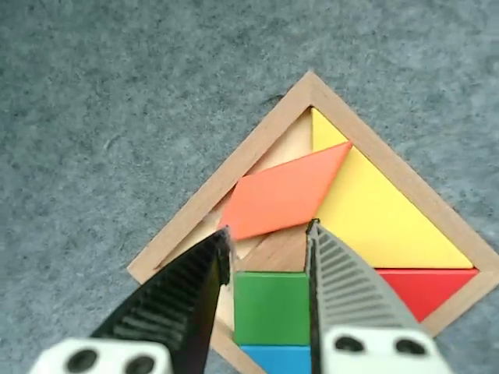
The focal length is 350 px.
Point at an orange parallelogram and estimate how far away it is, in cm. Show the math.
Location: (284, 191)
Opposite edges: (277, 165), (298, 224)
Size in the image = sqrt((298 - 277)^2 + (224 - 165)^2) = 63 px
Actual size: about 2.6 cm
Depth = focal length * actual size / size in the image = 350 * 2.6 / 63 = 14.4 cm
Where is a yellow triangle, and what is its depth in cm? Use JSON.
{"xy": [374, 211], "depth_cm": 15.0}
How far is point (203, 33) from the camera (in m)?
0.153
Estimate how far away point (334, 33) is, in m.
0.149
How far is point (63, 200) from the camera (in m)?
0.169
